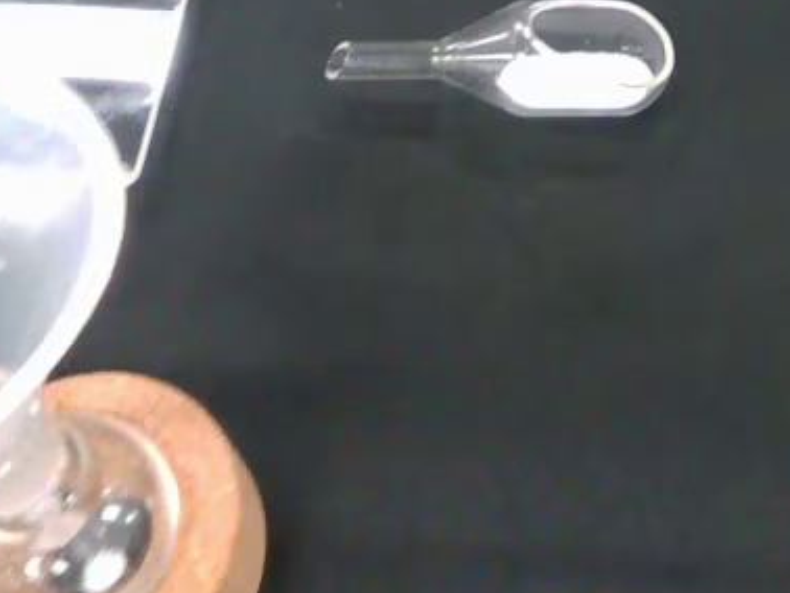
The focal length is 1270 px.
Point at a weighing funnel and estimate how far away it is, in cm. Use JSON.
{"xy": [573, 63], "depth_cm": 39.2}
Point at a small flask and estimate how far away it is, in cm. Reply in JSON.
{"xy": [40, 533], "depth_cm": 28.9}
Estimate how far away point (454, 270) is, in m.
0.370
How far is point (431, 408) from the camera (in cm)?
34.9
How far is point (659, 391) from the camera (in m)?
0.347
